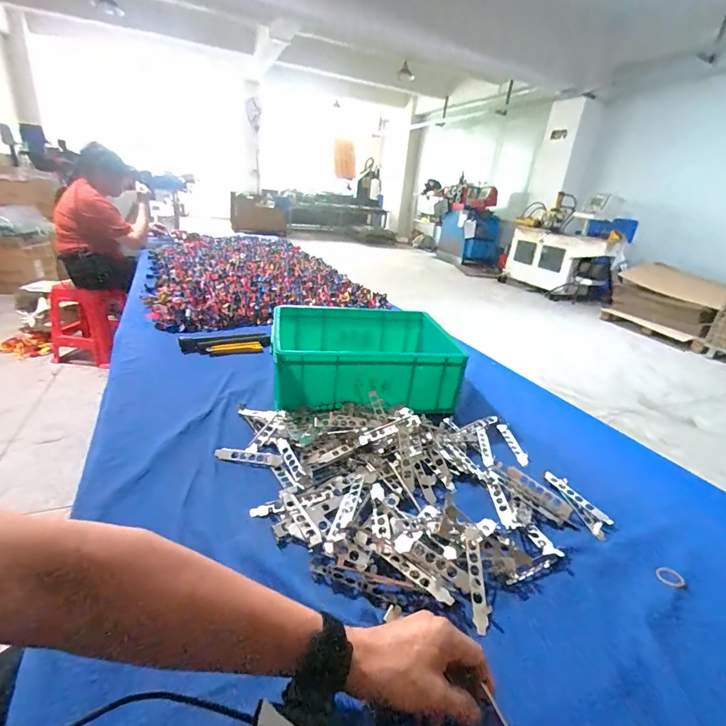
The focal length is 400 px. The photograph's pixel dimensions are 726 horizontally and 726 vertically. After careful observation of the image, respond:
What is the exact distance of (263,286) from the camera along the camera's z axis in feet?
5.506

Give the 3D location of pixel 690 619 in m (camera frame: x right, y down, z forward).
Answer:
(0.403, 0.316, 0.487)

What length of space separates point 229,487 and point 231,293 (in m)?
1.068

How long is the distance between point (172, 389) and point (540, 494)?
76.7cm

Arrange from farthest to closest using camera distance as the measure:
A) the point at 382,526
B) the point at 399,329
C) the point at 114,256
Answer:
the point at 114,256, the point at 399,329, the point at 382,526

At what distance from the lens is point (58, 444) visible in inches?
72.71

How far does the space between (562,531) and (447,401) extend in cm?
35.6

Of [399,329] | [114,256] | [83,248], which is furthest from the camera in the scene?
[114,256]

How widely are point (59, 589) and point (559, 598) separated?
0.528m

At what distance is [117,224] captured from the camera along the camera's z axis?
7.636 ft

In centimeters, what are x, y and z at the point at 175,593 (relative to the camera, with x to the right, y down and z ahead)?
(-14.0, 17.1, 29.4)

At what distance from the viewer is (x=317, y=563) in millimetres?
497

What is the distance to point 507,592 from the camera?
1.622 ft

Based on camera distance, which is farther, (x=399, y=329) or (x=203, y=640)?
(x=399, y=329)

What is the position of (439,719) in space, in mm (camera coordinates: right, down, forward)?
(68, 314, 348)

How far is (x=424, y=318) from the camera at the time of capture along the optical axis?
1130 mm

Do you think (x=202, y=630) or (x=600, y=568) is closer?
(x=202, y=630)

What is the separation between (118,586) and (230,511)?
12.03 inches

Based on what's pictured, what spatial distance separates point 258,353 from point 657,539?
3.084 ft

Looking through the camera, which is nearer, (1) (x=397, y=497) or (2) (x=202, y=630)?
(2) (x=202, y=630)

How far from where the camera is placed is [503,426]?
85.5cm

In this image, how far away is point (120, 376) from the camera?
2.886ft

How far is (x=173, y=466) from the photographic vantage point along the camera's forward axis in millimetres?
643
